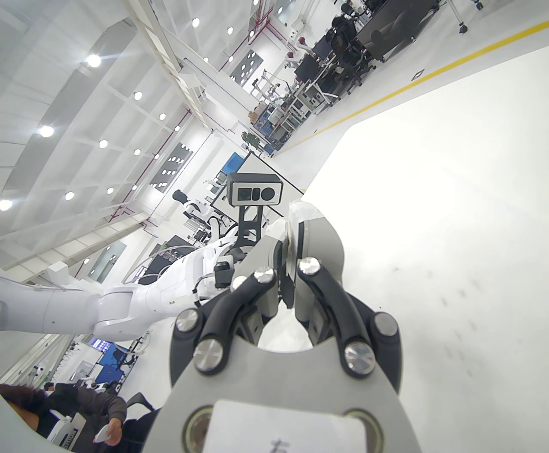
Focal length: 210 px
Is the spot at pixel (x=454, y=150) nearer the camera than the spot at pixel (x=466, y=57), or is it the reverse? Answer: The spot at pixel (x=454, y=150)
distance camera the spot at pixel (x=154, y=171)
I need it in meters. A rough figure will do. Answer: About 5.7 m
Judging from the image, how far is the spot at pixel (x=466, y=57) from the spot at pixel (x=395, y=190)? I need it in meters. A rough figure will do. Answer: About 2.3 m
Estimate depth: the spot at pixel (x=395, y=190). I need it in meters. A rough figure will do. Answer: About 0.3 m
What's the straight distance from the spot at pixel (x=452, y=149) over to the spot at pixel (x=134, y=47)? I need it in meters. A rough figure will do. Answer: About 4.8 m
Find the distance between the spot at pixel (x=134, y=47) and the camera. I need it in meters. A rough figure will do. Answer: About 3.2 m
